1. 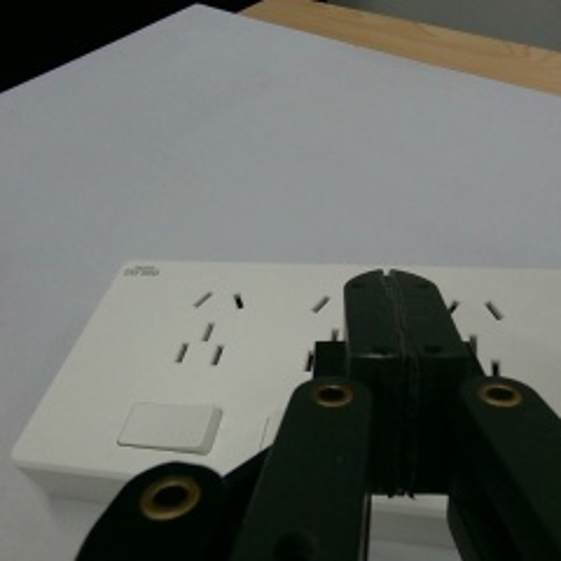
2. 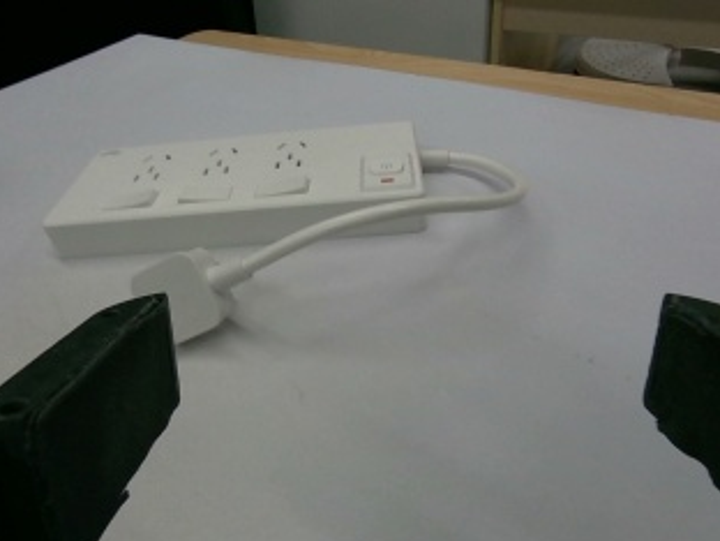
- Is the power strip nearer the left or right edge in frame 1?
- left
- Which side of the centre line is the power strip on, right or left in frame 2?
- left
